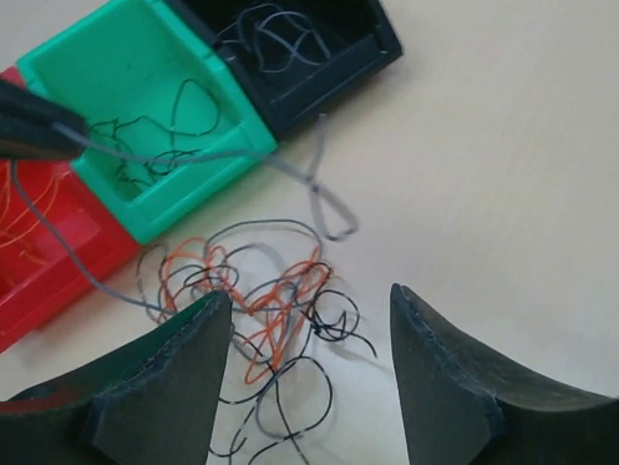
1. I'd like the distance from the camera to the black bin near 292,14. Roughly is fine. Tell me briefly.
451 mm.
2. how far is the black bin near 292,14 off the gripper centerline, left or right? Roughly is fine. Tell me briefly.
It comes to 24 mm to the left.
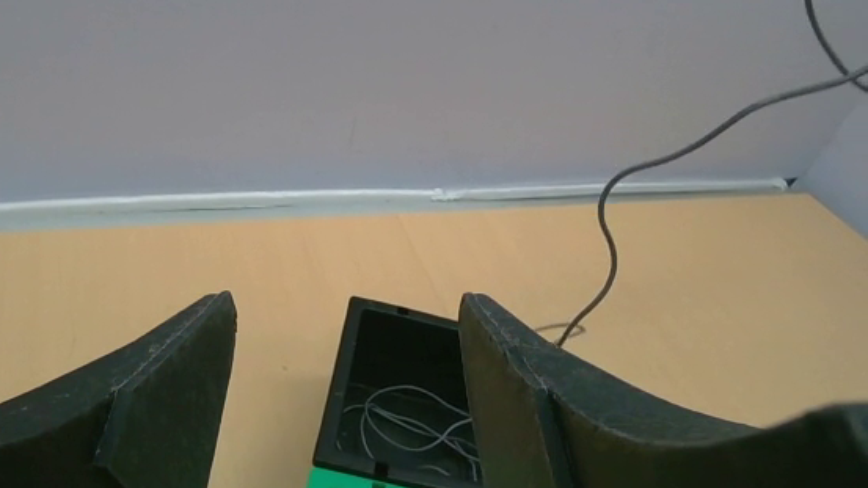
3. I'd like the distance from the camera to the black bin near 394,426. Roughly is fine. Tell me briefly.
407 mm.
4. how far is the black bin near 394,426 off the gripper centerline, left or right? Roughly is fine. Tell me briefly.
It comes to 22 mm to the right.
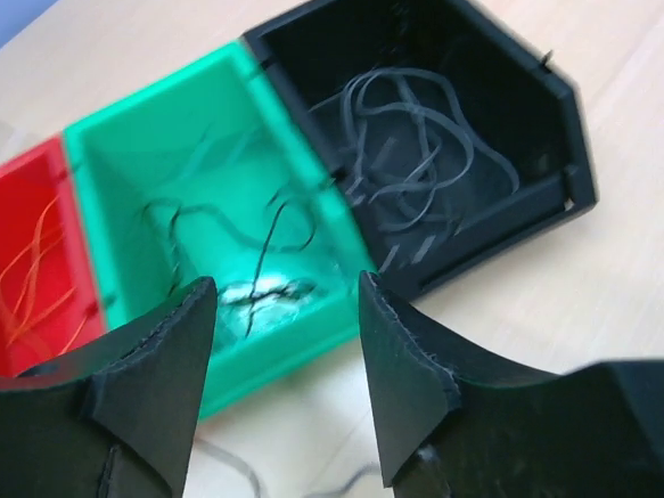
5. I'd like the distance from the camera to the black bin near 396,22. Roughly is fine. Tell me briefly.
298 mm.
6. how far is the black bin near 396,22 off the gripper centerline, left or right? Roughly is fine. Tell me briefly.
It comes to 70 mm to the right.
